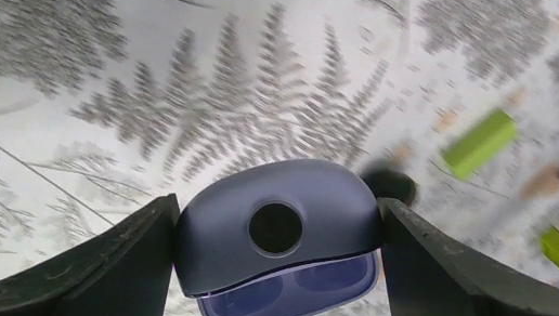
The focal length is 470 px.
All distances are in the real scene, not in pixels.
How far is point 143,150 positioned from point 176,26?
5.8cm

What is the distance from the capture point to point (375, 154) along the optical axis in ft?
0.907

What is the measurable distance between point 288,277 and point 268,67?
9.5 centimetres

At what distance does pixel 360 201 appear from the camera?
134mm

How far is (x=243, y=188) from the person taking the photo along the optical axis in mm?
132

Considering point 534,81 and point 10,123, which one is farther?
point 534,81

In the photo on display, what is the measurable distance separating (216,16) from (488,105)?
204mm

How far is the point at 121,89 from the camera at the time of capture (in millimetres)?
176

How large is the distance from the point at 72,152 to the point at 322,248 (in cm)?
11.1

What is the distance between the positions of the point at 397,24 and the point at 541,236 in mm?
422

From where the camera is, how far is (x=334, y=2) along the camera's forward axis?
194 mm

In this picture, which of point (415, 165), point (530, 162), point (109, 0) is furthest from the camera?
point (530, 162)

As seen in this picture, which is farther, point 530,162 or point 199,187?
point 530,162

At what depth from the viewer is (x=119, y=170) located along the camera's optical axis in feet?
0.656

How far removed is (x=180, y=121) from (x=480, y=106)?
0.198 meters

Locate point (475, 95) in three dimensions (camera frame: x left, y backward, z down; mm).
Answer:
(-121, -286, -39)

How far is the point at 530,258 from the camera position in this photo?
0.562m

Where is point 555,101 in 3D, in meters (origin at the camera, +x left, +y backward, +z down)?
(-0.203, -0.338, -0.042)

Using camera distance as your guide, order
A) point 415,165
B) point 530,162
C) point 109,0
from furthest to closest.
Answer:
point 530,162 > point 415,165 > point 109,0

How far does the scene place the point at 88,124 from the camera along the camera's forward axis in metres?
0.179

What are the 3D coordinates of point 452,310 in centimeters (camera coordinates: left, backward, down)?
(-3.1, -8.2, 2.7)

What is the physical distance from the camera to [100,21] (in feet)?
0.511

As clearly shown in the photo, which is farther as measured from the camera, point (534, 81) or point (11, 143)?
point (534, 81)
